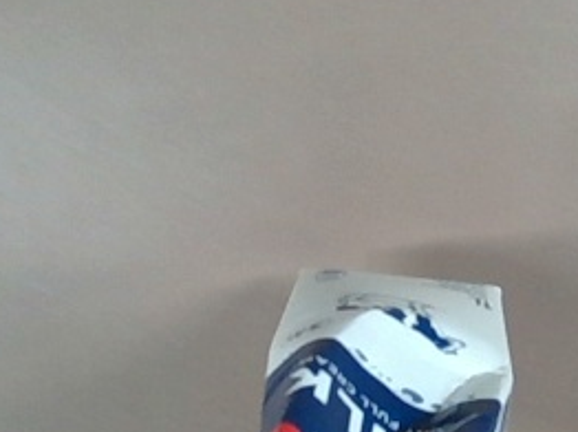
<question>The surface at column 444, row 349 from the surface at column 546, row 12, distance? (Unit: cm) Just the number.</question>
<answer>22.3</answer>
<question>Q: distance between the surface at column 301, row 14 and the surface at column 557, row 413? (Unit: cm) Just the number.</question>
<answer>21.1</answer>
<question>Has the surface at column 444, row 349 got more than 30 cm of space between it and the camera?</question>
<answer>No.</answer>
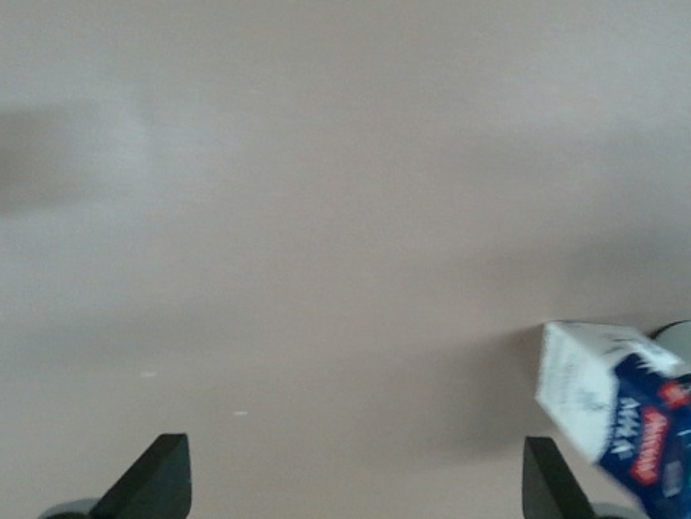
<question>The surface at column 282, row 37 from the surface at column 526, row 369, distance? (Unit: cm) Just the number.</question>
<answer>33.5</answer>
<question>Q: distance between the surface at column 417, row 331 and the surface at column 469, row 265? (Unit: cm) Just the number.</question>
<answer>7.0</answer>
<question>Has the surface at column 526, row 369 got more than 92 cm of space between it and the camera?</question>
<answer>No.</answer>
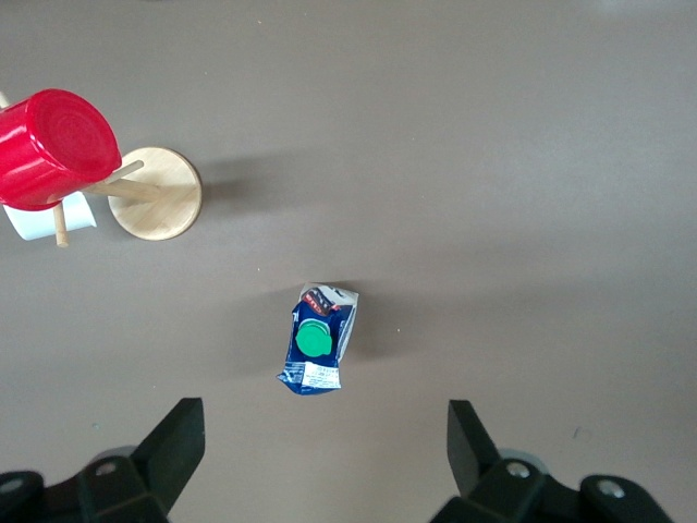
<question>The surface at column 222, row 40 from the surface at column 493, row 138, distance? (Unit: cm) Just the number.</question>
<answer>38.7</answer>
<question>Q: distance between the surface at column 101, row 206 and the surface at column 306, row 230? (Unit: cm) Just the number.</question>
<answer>28.5</answer>
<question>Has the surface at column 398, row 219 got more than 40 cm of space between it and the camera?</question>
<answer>Yes.</answer>
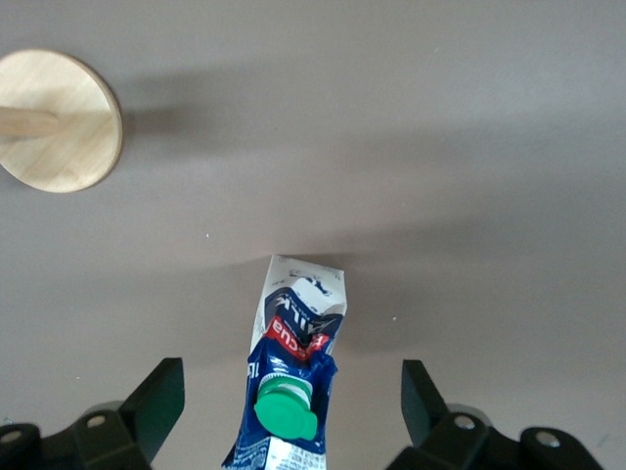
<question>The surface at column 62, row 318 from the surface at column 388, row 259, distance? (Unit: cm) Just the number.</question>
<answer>35.5</answer>
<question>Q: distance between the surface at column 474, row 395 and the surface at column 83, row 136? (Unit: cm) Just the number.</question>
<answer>49.0</answer>
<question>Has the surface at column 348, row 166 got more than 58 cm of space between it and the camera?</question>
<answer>No.</answer>
